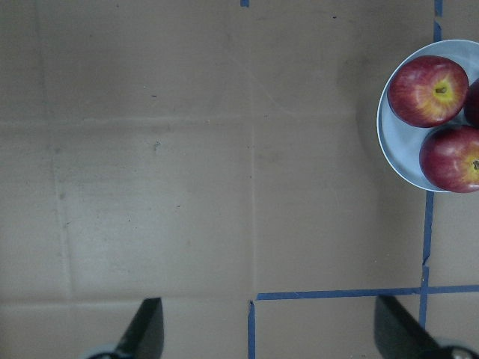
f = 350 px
### So the gripper opens to 5.7 centimetres. Is the apple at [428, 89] narrow enough for it?
Nope

### Give the horizontal direction the plate at [400, 138] has to move in to be centred in the image.
Left

### In which horizontal direction must the apple be translated to be centred in the frame?
Left

